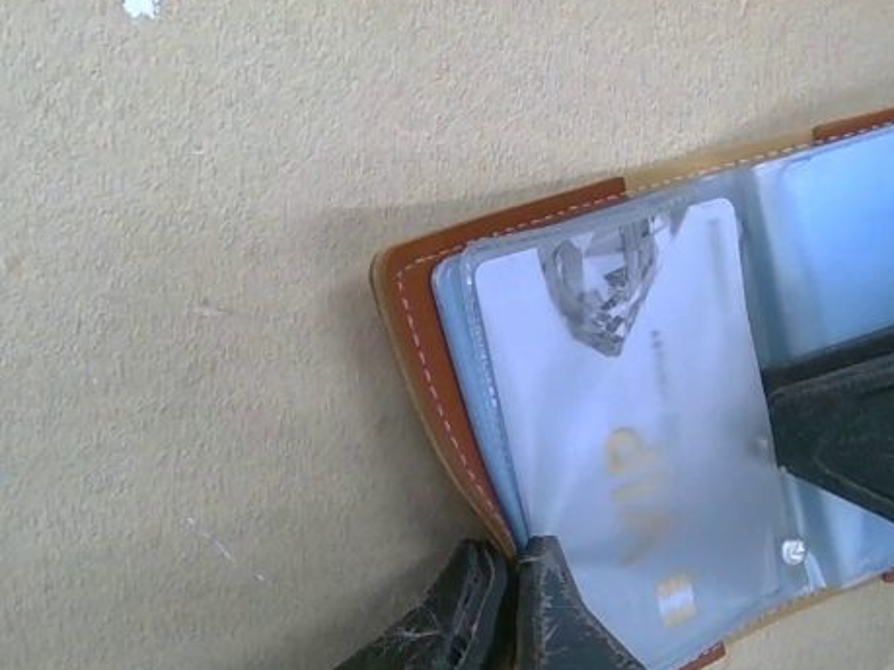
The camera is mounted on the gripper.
- With a forward move of 1 cm, do the fingertips end up beyond where they'd be level with the white credit card? True or false?
- false
- Is the white credit card farther right than the robot hand? True or false?
- true
- In the camera view, which horizontal direction from the gripper is the wallet in?
- right
